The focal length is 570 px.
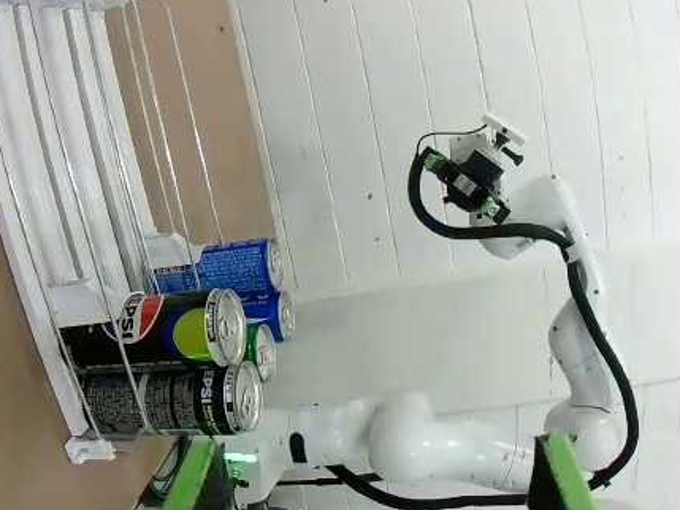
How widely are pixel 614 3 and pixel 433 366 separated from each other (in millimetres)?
1401

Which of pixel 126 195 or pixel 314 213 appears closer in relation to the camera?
pixel 126 195

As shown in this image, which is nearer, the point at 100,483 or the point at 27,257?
the point at 27,257

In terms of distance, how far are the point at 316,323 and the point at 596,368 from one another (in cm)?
127.5

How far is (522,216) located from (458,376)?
120.1 centimetres

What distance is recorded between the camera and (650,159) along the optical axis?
1.736 m

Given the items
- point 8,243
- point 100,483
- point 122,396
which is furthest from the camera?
point 100,483

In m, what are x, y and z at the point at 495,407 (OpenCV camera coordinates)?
(0.577, 0.557, 2.013)

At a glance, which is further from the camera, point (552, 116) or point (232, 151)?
point (552, 116)

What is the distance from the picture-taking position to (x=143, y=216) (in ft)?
1.843

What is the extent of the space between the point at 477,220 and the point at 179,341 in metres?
0.626

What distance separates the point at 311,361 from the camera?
2074mm

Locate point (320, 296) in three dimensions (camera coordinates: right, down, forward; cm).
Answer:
(-6.6, 14.7, 201.3)

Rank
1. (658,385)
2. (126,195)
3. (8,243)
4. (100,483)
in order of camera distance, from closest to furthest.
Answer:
(8,243) → (100,483) → (126,195) → (658,385)

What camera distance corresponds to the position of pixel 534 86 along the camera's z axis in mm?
1737

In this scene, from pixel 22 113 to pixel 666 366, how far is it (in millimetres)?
2137

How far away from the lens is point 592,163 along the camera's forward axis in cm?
177.4

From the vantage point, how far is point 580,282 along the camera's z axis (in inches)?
34.06

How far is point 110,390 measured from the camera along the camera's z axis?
0.402 m

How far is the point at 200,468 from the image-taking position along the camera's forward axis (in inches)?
4.61

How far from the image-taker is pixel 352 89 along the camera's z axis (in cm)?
182.3

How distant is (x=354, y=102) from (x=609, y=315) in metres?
1.146

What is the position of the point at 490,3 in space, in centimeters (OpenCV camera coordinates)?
(49.3, -80.1, 168.3)
